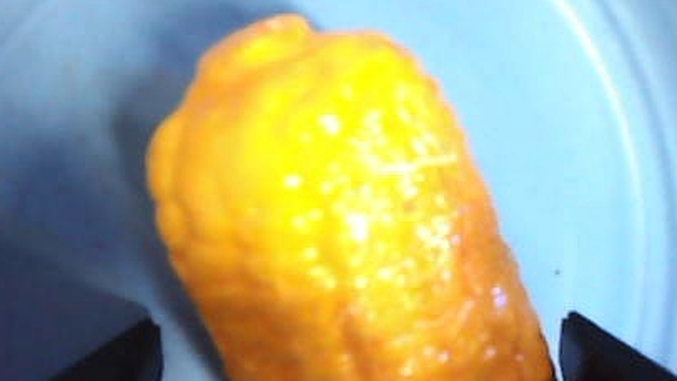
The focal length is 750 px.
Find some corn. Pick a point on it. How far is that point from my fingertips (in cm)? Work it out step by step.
Where the fingertips would meet: at (369, 337), depth: about 12.3 cm
Corn: at (360, 303), depth: about 9.7 cm
Ahead = object depth - fingertip depth = 9.7 - 12.3 = -2.6 cm
Right of the fingertips: about -0.1 cm
Down from the fingertips: about -1.1 cm
Total distance = sqrt(ahead^2 + right^2 + down^2) = sqrt((-2.6)^2 + (-0.1)^2 + (-1.1)^2) = 2.8 cm
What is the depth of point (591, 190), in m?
0.183
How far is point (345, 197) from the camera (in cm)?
9.6
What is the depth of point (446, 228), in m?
0.103
